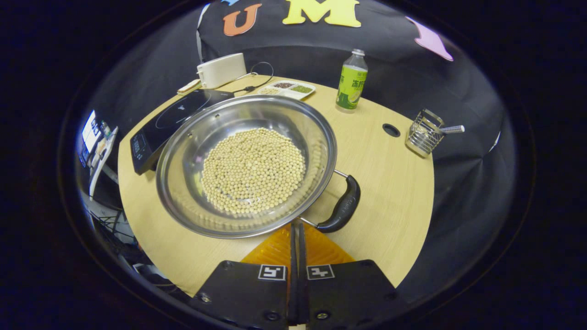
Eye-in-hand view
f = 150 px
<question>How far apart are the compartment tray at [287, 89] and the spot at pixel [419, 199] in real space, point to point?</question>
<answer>19 inches.</answer>
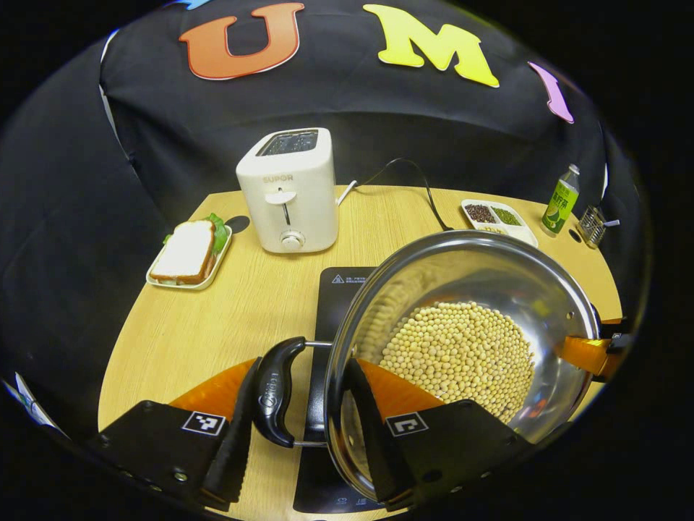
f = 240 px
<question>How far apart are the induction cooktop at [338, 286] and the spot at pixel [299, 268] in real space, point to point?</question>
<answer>4 inches.</answer>
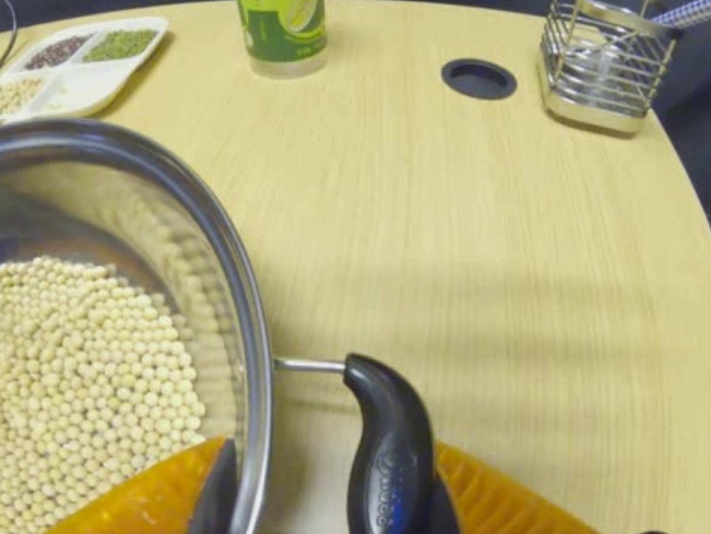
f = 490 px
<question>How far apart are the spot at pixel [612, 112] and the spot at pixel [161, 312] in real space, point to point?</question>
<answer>12 inches.</answer>
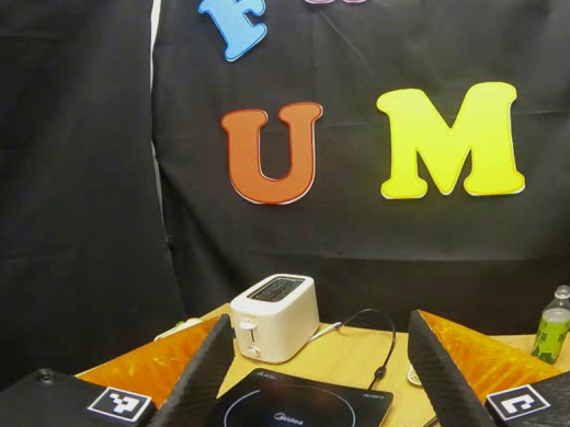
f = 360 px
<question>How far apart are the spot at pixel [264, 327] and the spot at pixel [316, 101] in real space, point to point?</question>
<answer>24 inches.</answer>
